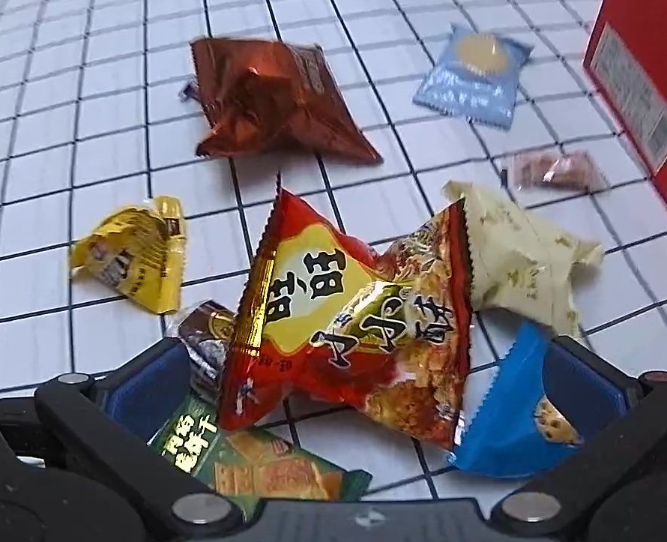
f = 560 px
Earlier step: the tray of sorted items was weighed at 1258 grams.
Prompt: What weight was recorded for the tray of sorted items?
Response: The tray of sorted items was recorded at 1258 grams.

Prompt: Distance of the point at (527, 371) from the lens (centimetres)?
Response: 21.8

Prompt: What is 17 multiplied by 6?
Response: 17 multiplied by 6 is 102.

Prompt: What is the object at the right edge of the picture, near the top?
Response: A red box

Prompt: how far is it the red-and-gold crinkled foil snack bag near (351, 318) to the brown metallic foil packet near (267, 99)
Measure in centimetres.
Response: 13.0

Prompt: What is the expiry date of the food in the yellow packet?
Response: I can't tell the expiry date from this photo.

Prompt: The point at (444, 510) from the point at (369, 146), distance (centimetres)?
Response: 25.9

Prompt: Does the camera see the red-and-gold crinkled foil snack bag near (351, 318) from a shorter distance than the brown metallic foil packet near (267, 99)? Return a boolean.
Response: True

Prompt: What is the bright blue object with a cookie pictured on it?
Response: A snack packet

